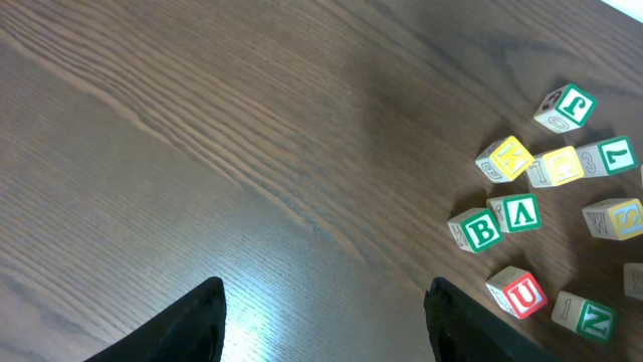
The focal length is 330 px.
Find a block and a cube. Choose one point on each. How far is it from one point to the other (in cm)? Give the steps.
Block: pixel (568, 106), depth: about 29.0 cm
Cube: pixel (512, 286), depth: about 27.9 cm
Difference in the image plane: about 16.8 cm
Depth difference = 29.0 - 27.9 = 1.1 cm
Total distance = sqrt(difference in the image plane^2 + depth difference^2) = sqrt(16.8^2 + 1.1^2) = 16.8 cm
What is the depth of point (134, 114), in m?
0.321
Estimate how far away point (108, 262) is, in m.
0.310
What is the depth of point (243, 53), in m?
0.326
